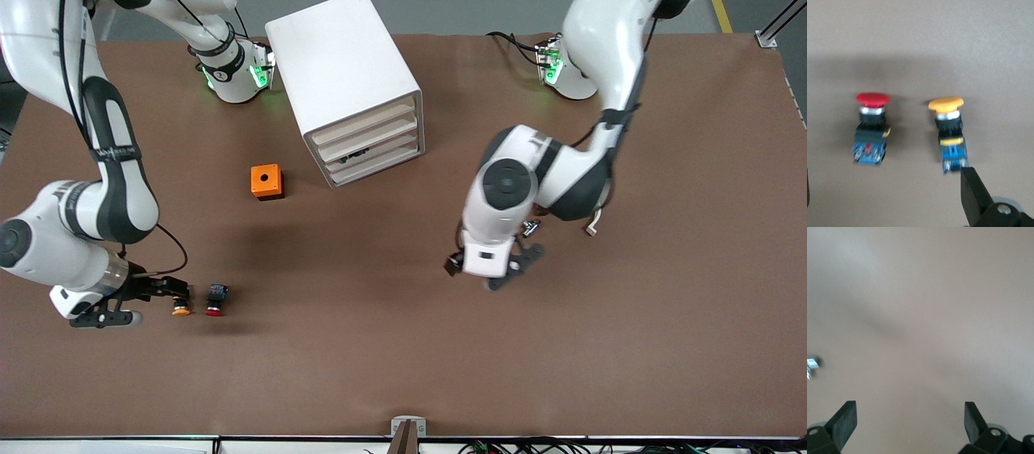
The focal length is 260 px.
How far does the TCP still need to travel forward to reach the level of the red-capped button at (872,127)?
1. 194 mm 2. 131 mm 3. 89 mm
2
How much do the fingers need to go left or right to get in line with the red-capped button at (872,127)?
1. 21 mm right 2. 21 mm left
2
